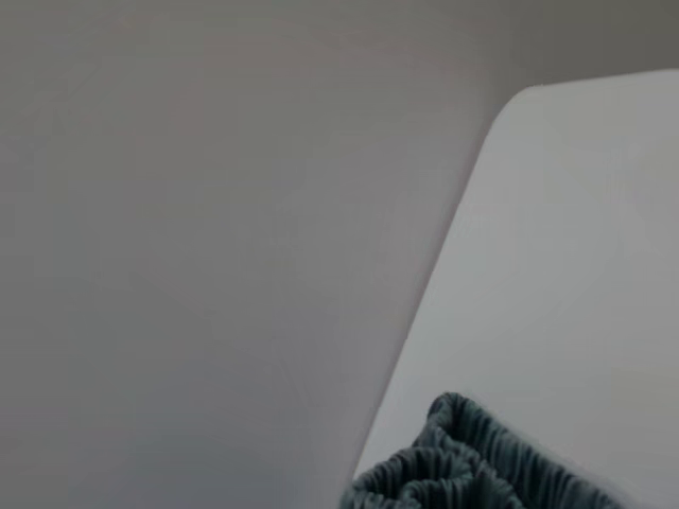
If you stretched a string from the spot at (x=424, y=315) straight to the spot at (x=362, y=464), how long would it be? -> About 10.0 centimetres.
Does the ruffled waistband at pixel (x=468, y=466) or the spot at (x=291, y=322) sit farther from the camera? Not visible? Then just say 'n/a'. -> The spot at (x=291, y=322).
